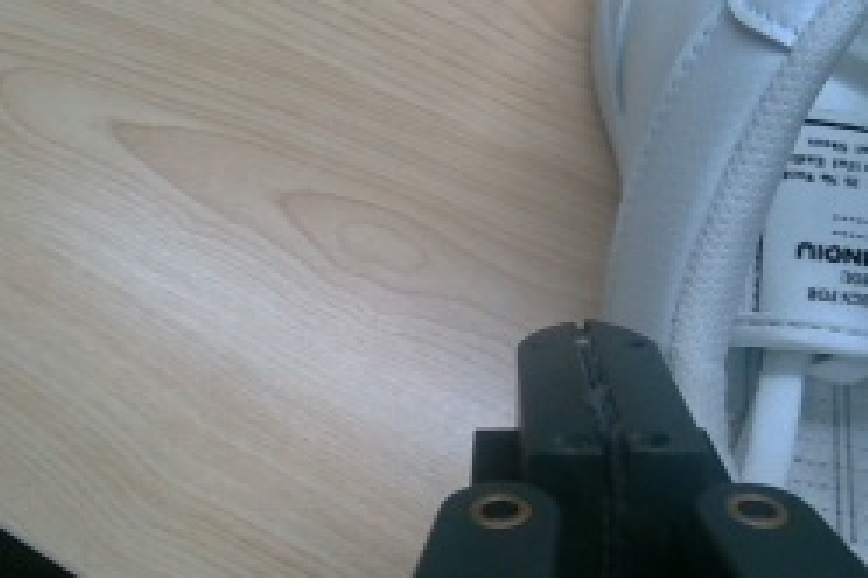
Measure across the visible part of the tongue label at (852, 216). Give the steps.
Actual size ≈ 4.6 cm
Edges: (829, 353), (867, 128)
Size in pixels = sqrt((867 - 829)^2 + (353 - 128)^2) = 228 px
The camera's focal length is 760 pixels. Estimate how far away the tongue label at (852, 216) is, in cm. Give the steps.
Distance = focal length * actual size / size in pixels = 760 * 4.6 / 228 = 15.3 cm
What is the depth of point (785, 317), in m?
0.147
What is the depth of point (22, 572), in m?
0.169
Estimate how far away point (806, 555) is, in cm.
6.6
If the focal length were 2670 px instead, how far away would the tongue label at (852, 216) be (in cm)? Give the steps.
Distance = focal length * actual size / size in pixels = 2670 * 4.6 / 228 = 53.9 cm
